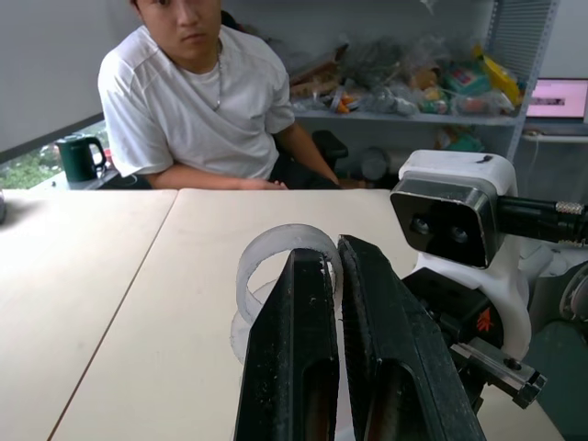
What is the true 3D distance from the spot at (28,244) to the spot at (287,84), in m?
0.716 m
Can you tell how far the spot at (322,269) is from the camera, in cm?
8.1 cm
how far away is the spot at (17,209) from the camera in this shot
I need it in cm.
55.4 cm
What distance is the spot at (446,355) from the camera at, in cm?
6.2 cm
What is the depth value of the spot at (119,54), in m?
0.772 m
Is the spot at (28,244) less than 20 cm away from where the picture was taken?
no
